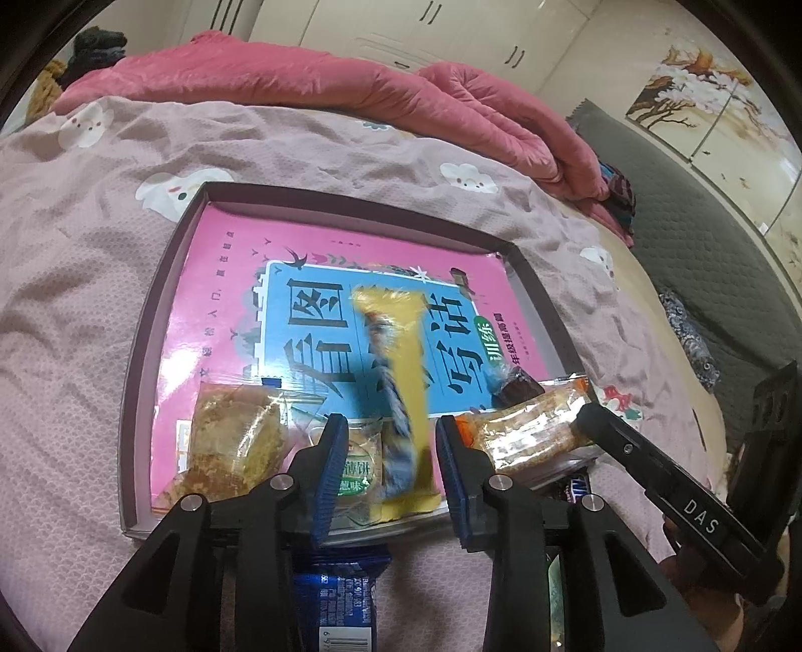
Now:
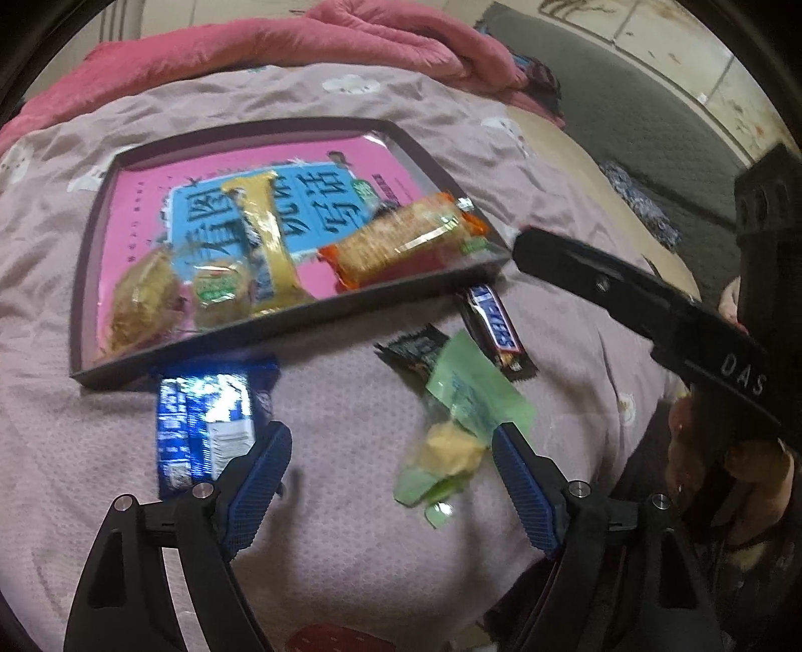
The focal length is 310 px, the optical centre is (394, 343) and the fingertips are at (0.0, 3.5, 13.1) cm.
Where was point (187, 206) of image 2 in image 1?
[289, 298]
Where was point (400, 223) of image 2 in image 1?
[541, 415]
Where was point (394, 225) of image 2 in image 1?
[536, 418]
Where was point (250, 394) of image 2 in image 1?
[369, 600]
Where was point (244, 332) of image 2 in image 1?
[368, 539]
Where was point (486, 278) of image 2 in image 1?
[585, 464]
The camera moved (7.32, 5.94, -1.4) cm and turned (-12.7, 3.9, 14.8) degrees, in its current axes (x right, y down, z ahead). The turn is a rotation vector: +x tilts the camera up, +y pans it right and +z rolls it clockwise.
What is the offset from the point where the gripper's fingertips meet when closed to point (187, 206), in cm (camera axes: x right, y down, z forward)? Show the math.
Match in image 1: (289, 298)
Lens distortion: too large to triangulate
Estimated depth: about 18.5 cm
Right of the camera: about -16.2 cm
Down from the camera: about -10.7 cm
Offset = (right, down, depth) - fingertips = (-16.2, -10.7, 18.5) - (0.0, 3.5, 13.1) = (-16.2, -14.2, 5.4) cm
If I closed now, would that point be between the fingertips? no
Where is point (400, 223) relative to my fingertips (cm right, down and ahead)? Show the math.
Match in image 1: (541, 415)
Lens distortion: too large to triangulate
Estimated depth: about 18.1 cm
Right of the camera: about 0.3 cm
Down from the camera: about -7.4 cm
Offset = (right, down, depth) - fingertips = (0.3, -7.4, 18.1) - (0.0, 3.5, 13.1) = (0.3, -10.9, 5.0) cm
If I closed now, would that point be between the fingertips? no
